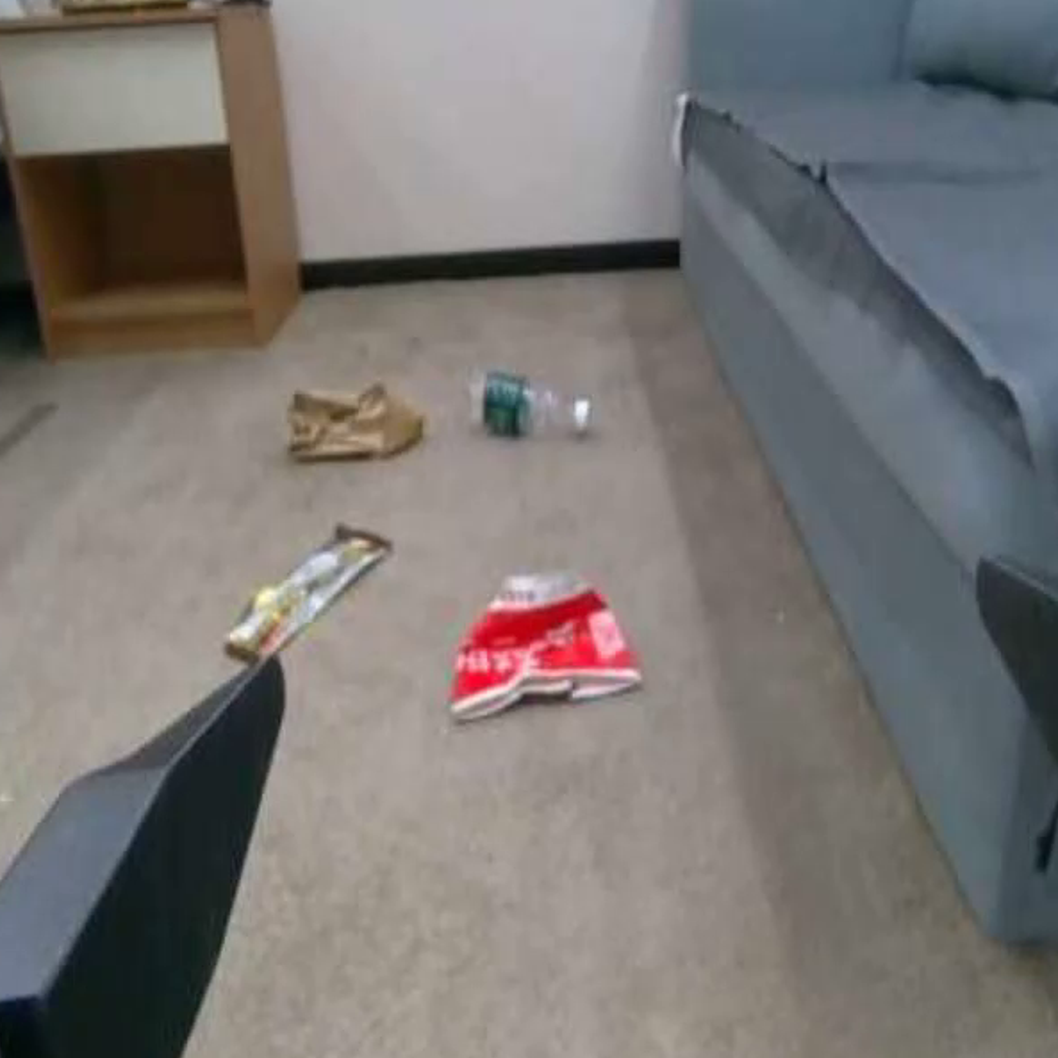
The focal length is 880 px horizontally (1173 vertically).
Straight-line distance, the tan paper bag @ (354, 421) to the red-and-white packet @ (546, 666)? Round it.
Close to 20 in.
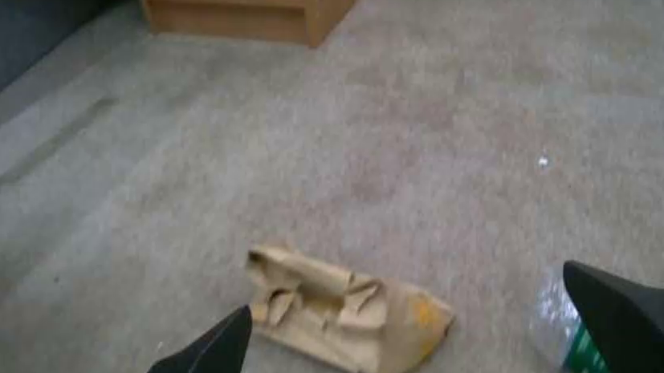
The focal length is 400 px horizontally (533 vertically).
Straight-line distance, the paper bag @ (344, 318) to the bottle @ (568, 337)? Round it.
Close to 6 in.
